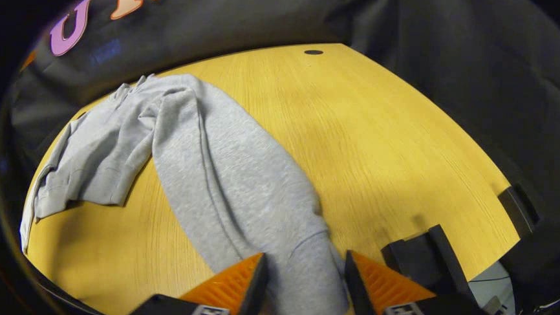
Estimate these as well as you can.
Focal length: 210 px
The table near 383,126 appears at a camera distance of 249 mm.
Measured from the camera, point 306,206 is 163 mm away.
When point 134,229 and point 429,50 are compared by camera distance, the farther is point 429,50.
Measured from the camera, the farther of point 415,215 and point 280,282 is point 415,215.
